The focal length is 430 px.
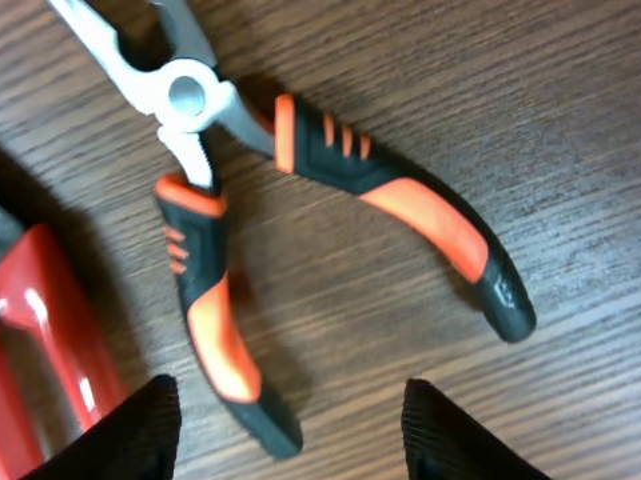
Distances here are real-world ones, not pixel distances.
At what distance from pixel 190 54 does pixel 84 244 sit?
6.3 centimetres

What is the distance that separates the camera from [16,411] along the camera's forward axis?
0.408 ft

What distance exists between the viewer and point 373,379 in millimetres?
141

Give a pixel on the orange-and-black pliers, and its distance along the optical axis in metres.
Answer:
(202, 250), 0.105 metres

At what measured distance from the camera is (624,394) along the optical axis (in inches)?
5.84

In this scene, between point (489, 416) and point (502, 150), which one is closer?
point (502, 150)

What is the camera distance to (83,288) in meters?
0.123

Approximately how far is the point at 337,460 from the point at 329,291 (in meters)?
0.066

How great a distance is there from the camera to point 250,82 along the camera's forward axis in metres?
0.108

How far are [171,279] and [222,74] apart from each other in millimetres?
59

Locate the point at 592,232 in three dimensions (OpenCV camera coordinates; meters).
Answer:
(0.077, -0.002, 0.128)

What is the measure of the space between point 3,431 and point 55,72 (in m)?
0.104

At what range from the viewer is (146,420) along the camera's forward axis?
2.83 inches

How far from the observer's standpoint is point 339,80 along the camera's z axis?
0.360ft

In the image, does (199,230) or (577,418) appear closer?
(199,230)

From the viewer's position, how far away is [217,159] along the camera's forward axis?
114 mm

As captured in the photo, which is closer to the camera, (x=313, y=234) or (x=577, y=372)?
(x=313, y=234)

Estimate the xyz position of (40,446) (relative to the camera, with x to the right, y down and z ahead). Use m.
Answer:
(-0.091, 0.067, 0.134)
